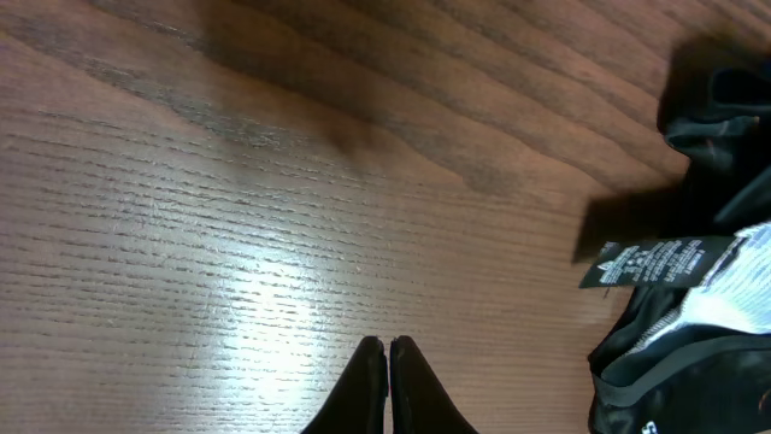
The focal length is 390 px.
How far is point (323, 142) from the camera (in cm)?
12.3
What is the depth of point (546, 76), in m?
0.134
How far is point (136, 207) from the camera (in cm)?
11.6
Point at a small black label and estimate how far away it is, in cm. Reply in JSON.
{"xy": [672, 263], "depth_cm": 15.7}
